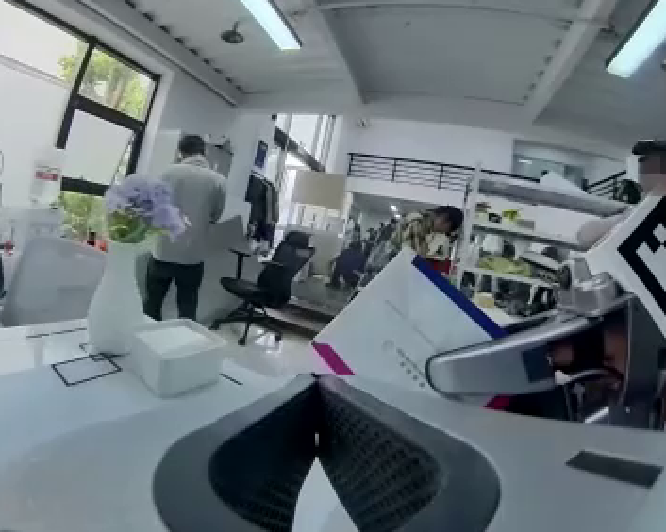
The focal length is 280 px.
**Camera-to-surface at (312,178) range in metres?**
5.03 m.

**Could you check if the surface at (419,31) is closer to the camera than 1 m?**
No.

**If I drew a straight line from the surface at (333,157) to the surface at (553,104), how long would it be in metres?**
4.28 m.

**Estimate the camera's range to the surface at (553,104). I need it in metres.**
2.38 m.

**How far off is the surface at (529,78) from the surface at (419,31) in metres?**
1.20 m.

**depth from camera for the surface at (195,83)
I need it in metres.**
2.91 m.

